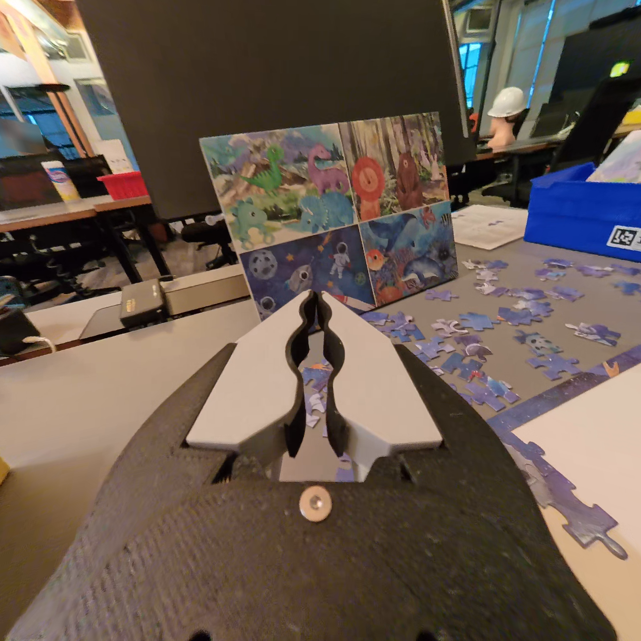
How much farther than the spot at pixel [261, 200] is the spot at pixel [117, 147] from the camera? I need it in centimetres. Around 303.1 centimeters deeper.
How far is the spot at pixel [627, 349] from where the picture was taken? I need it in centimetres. Looks like 25.1 centimeters.
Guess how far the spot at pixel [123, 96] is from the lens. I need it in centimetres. Its depth is about 25.9 centimeters.
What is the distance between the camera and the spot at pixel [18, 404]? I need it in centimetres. 28.0 centimeters or so.
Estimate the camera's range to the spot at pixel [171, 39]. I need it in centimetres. About 26.7 centimeters.
